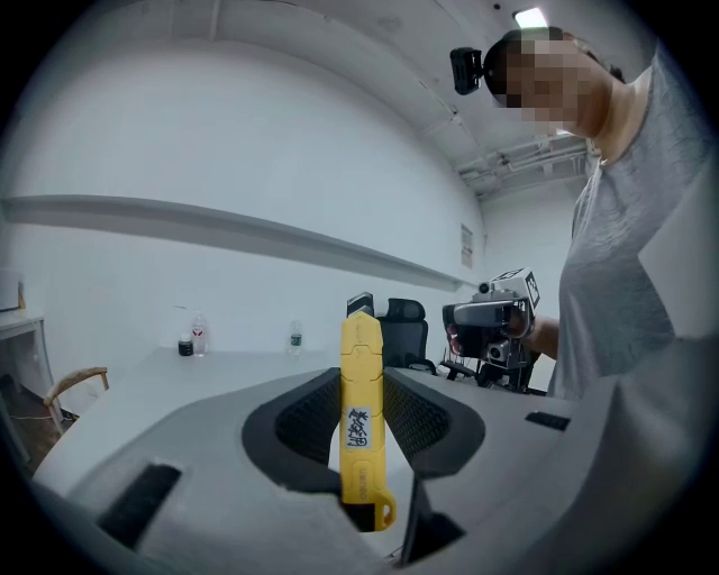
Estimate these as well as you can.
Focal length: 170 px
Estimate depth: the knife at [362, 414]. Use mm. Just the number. 94
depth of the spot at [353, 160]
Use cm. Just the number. 101.6
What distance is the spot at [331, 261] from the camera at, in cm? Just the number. 112.4
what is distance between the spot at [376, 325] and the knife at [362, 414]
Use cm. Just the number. 6.0
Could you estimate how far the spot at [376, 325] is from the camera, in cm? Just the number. 11.1
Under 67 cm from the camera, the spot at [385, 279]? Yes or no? no
